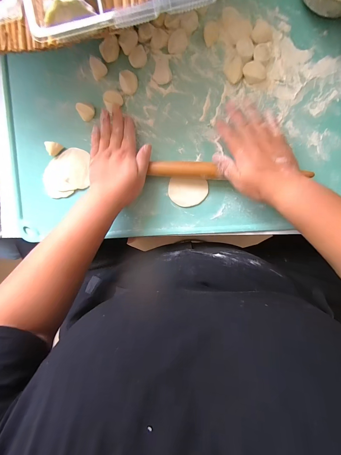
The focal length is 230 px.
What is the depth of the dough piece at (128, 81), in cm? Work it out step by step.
Edges: (128, 70), (128, 95)
Real size ≈ 4.0 cm
Size in pixels = 95 - 70 = 25 px
Distance from the camera = focal length × real size / size in pixels = 230 × 4.0 / 25 = 36.8 cm
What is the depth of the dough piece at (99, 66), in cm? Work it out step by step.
Edges: (91, 55), (101, 79)
Real size ≈ 4.1 cm
Size in pixels = √((101 - 91)² + (79 - 55)²) = 26 px
Distance from the camera = focal length × real size / size in pixels = 230 × 4.1 / 26 = 36.3 cm
